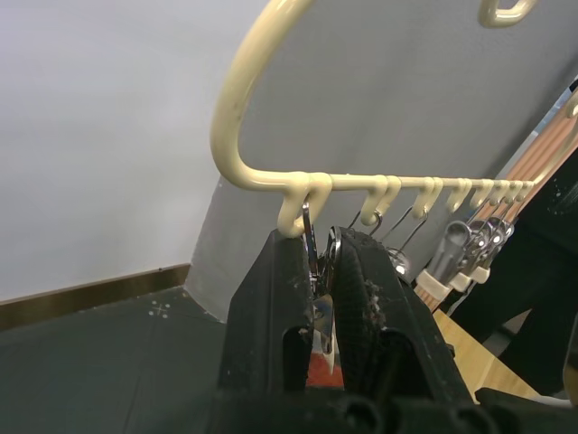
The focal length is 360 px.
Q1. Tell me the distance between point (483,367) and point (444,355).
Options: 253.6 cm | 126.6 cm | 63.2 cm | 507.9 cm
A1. 63.2 cm

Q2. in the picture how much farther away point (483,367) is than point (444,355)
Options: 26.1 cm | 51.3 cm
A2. 51.3 cm

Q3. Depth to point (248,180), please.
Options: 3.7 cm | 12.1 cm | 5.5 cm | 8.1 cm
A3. 8.1 cm

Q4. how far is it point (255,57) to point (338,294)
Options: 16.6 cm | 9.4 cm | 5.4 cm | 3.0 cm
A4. 5.4 cm

